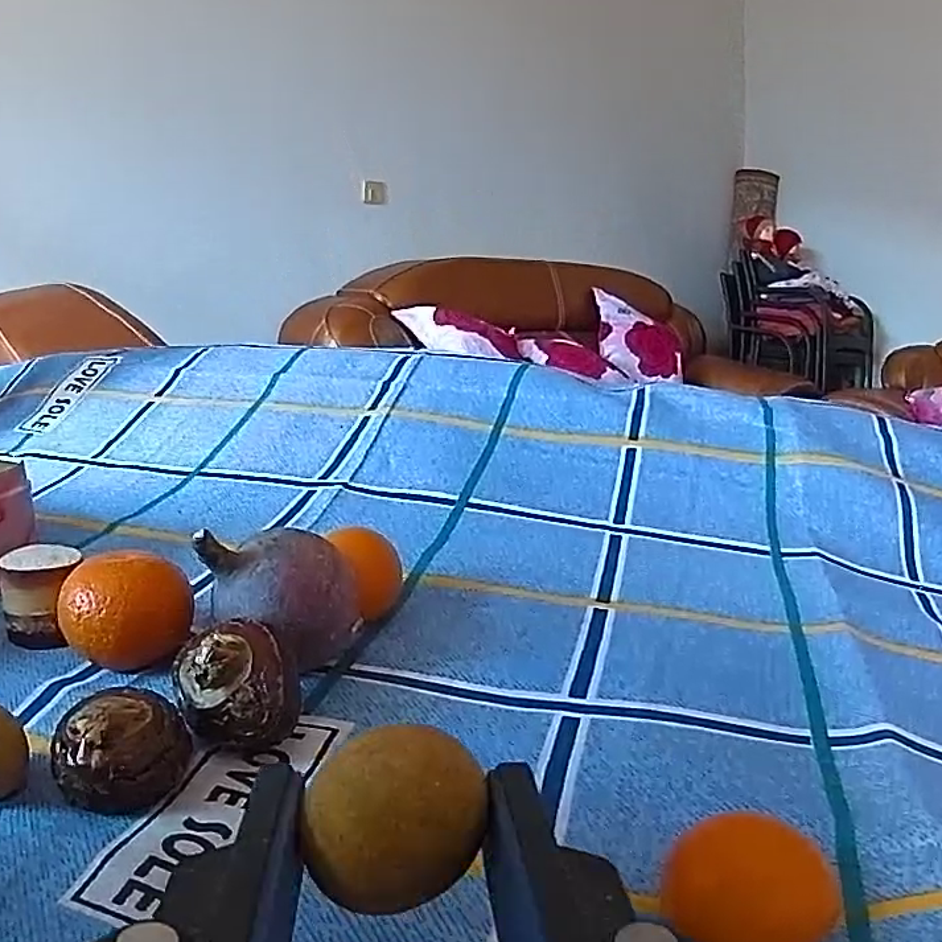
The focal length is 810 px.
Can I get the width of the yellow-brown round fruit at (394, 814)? roughly 25 mm
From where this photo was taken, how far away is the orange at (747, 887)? roughly 139 mm
